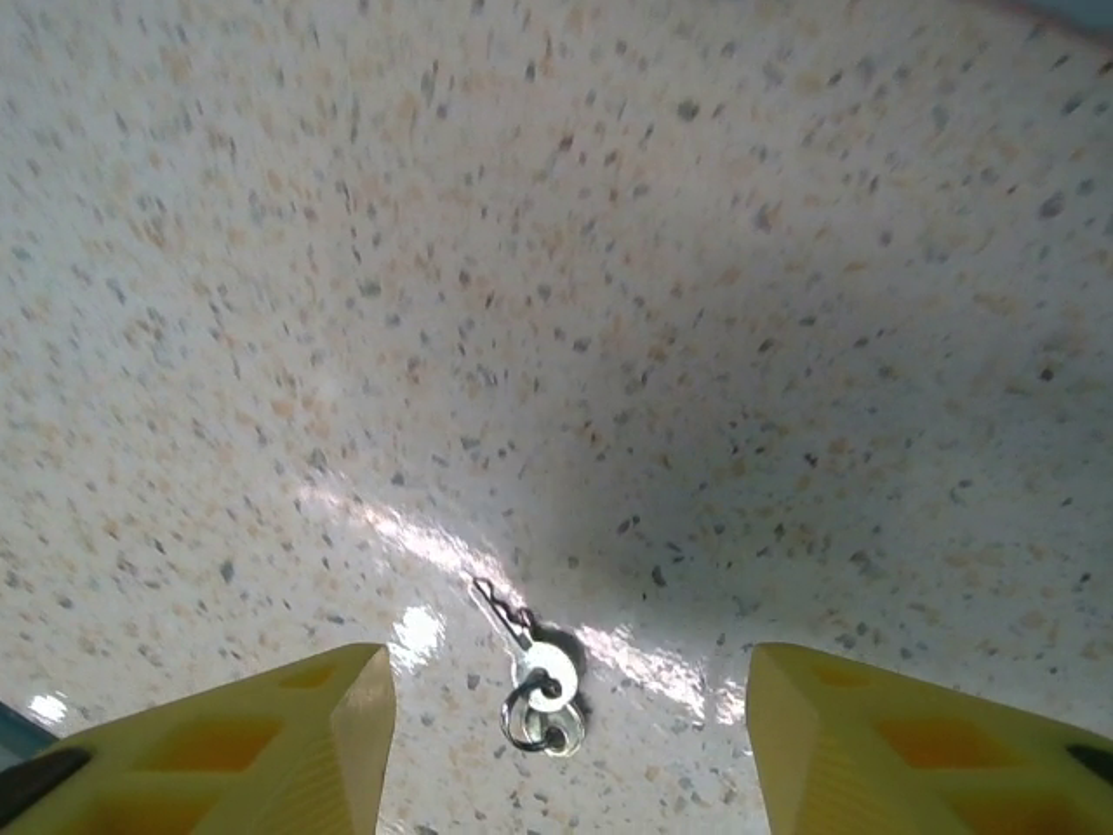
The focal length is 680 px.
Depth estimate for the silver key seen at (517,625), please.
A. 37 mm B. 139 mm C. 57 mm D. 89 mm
B
